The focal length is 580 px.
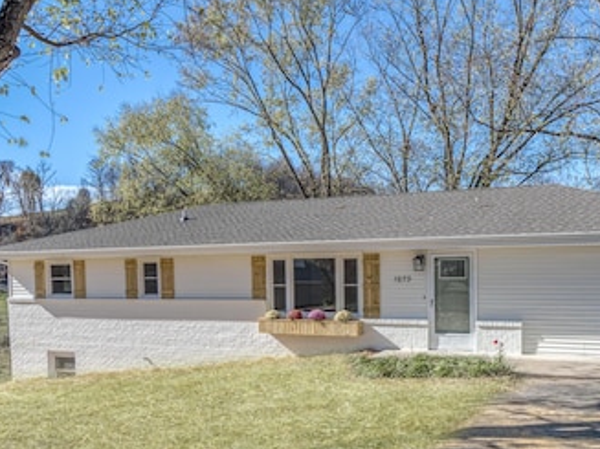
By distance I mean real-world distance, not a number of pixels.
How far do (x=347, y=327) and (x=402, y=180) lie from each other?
11939 millimetres

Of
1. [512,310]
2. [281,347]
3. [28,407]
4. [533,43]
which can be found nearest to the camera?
[28,407]

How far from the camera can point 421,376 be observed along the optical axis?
27.8 ft

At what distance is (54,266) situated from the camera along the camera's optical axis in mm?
15062

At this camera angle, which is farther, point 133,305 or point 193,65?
point 193,65

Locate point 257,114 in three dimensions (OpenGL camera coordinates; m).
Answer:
(-1.48, 4.03, -22.53)

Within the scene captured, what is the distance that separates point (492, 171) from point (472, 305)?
10717 mm

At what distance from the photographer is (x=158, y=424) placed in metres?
6.53

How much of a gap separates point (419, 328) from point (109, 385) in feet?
18.8

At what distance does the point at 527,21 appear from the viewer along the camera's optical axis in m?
18.4

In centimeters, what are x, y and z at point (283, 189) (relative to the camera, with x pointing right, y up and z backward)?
(-63, 145, -2607)

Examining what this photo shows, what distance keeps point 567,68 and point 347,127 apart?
799 centimetres

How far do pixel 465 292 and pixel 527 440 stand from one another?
596 cm

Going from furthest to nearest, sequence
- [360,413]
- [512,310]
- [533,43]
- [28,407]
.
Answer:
[533,43]
[512,310]
[28,407]
[360,413]

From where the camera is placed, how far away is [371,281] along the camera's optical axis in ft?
37.7

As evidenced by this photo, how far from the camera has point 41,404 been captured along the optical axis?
8.65 m

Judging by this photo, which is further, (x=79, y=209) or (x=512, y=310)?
(x=79, y=209)

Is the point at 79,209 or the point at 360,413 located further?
the point at 79,209

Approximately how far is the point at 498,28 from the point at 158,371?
14.8 metres

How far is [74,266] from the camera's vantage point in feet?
48.1

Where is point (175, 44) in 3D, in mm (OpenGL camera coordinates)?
(-1370, 1991, -6948)

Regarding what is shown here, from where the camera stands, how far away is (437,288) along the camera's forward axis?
11013 millimetres

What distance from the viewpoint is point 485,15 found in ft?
63.2
